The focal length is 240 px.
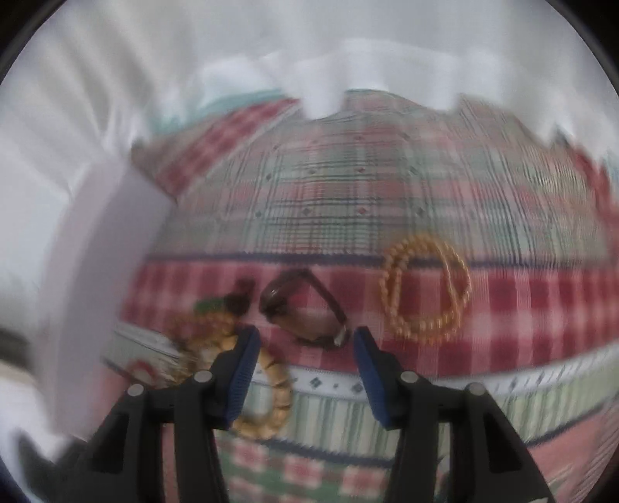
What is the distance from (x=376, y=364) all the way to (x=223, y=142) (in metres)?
0.36

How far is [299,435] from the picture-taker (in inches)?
6.26

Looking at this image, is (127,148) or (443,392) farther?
(127,148)

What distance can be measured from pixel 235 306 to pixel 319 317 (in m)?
0.08

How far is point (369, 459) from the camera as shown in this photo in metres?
0.14

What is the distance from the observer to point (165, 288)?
0.819ft

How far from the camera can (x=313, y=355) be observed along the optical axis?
18.1cm

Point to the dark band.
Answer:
[306,310]

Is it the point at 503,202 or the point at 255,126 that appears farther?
the point at 255,126

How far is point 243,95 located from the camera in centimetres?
35.0

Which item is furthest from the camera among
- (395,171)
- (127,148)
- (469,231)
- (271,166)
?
(127,148)

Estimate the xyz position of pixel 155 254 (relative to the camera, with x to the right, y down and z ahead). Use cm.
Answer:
(-20.3, -1.7, 27.7)

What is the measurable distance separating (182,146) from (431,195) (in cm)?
42.0

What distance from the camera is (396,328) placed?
0.17 m

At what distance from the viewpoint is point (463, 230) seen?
17.8 cm

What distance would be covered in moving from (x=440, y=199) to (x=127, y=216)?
35.0 cm

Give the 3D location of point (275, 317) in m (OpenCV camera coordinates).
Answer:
(-0.026, 0.043, 0.201)

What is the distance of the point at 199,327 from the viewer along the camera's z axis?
21.6 centimetres
